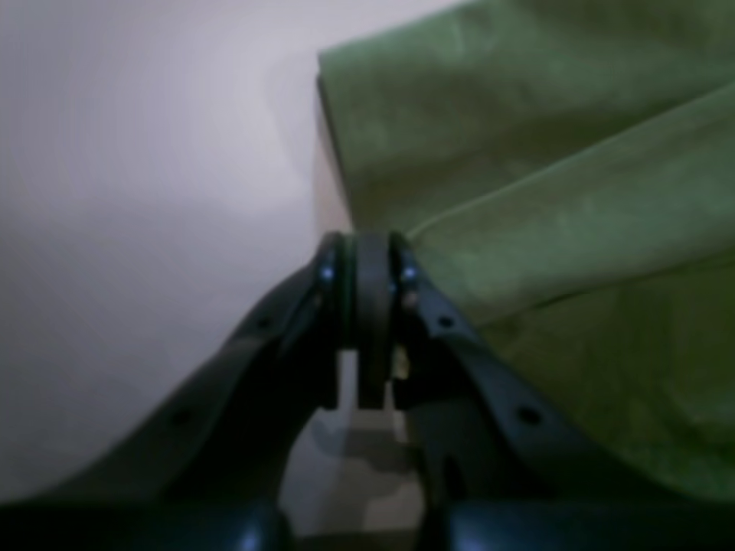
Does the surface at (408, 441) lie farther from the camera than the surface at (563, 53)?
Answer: yes
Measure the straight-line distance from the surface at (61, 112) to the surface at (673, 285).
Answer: roughly 24.7 cm
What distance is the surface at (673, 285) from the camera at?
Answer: roughly 14.9 cm
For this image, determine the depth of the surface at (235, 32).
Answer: roughly 15.1 cm
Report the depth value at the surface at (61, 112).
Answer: roughly 16.9 cm
